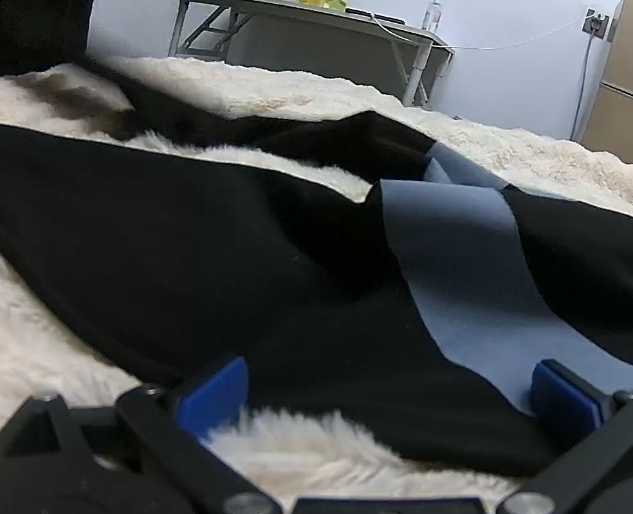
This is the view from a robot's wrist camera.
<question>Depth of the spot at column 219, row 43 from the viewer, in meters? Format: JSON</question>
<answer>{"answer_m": 1.798}</answer>
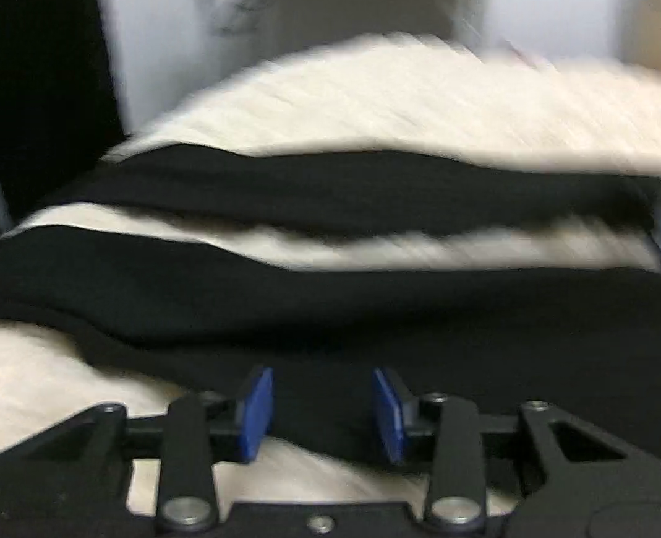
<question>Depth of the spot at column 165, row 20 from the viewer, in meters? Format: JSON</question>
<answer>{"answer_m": 1.785}</answer>
